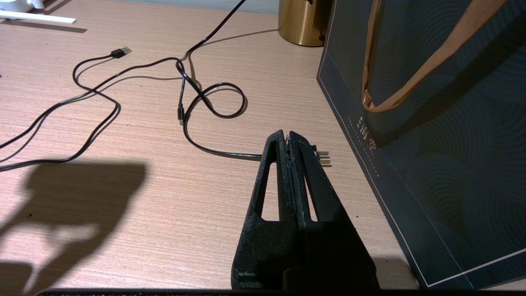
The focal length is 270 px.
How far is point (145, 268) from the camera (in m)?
0.260
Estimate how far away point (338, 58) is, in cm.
36.3
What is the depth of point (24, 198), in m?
0.301
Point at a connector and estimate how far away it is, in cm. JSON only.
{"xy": [119, 52], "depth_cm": 46.5}
